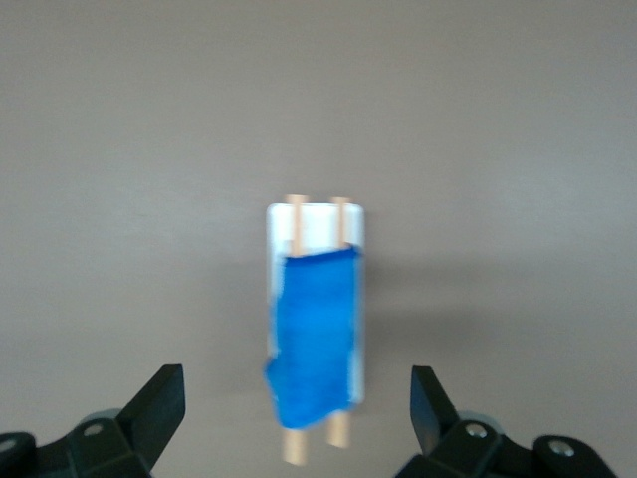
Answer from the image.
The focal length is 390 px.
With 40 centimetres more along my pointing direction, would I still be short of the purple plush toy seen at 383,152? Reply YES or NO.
Not in this picture.
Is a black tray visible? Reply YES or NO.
NO.
